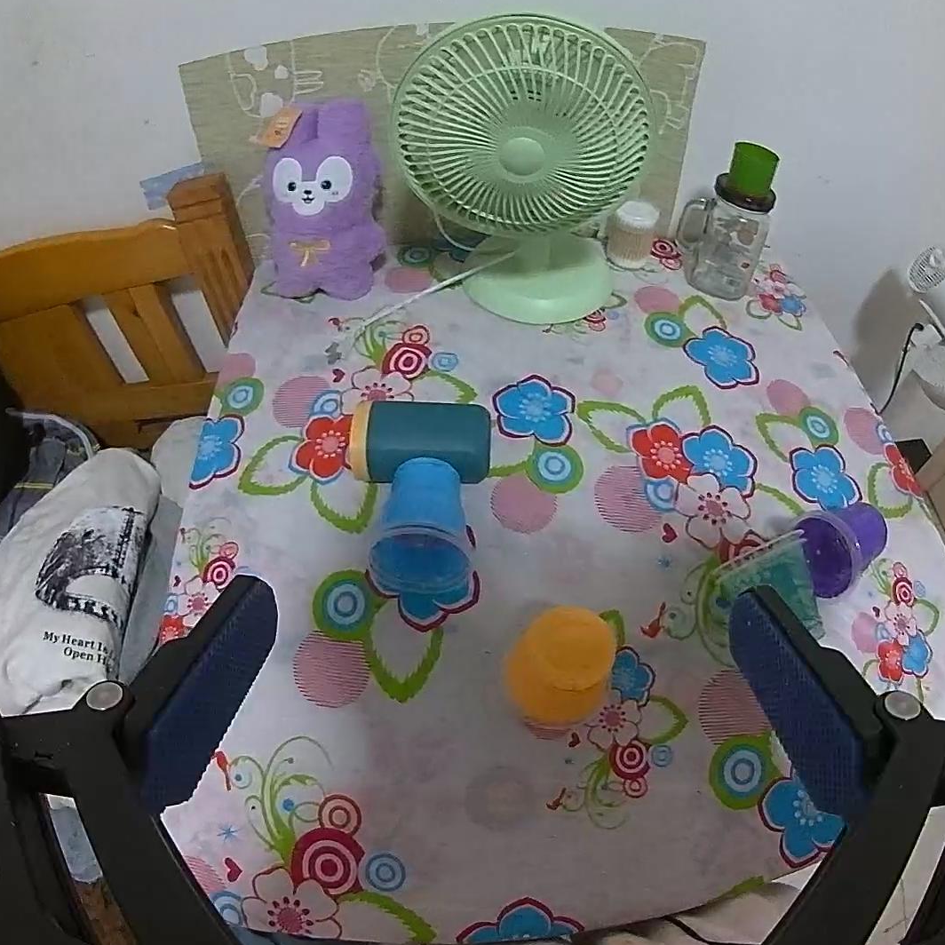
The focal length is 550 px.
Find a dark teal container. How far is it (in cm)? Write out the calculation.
Pixel: (425, 442)
Edges: (350, 442), (490, 442)
Span in the image = 490 - 350 = 140 px
Real span ~ 10.9 cm
Distance = focal length * real span / span in the image = 550 * 10.9 / 140 = 42.8 cm
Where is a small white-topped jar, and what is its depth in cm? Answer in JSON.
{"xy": [634, 236], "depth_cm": 61.6}
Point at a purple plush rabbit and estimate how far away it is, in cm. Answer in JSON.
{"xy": [321, 205], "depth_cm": 52.3}
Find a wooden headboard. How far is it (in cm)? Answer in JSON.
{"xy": [113, 329], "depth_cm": 68.2}
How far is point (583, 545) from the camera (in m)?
0.42
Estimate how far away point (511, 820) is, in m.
0.29
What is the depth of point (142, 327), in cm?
66.4
